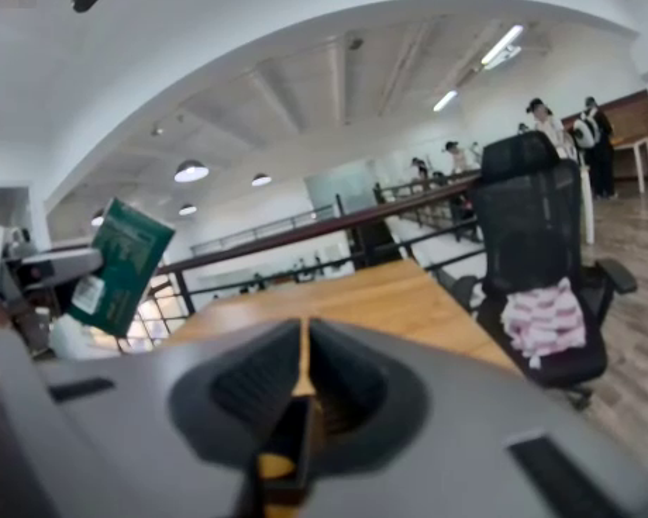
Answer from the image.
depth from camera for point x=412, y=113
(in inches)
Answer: Approx. 206 inches.
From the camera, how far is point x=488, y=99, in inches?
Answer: Approx. 144 inches.
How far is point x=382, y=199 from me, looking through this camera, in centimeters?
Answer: Approx. 591 centimeters.
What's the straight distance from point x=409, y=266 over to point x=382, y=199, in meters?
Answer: Approx. 5.56 meters.
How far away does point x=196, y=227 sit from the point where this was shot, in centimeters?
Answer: Approx. 647 centimeters.
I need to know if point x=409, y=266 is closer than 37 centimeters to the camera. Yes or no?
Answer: No.
